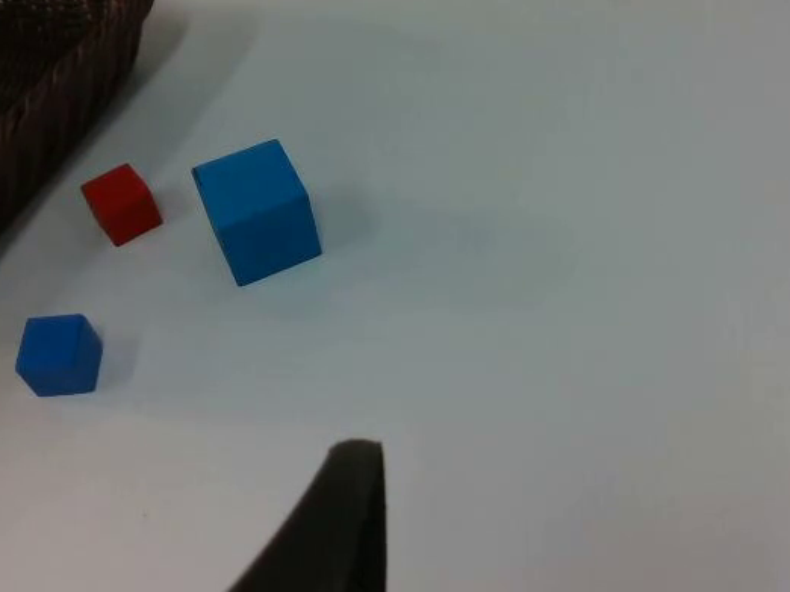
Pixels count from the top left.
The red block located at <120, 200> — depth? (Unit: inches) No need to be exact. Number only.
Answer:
20
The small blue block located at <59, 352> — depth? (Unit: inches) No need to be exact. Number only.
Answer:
17
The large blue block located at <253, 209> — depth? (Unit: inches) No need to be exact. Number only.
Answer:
18
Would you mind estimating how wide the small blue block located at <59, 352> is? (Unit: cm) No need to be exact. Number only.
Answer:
4
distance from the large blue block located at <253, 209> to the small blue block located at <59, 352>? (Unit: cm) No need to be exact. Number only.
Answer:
11
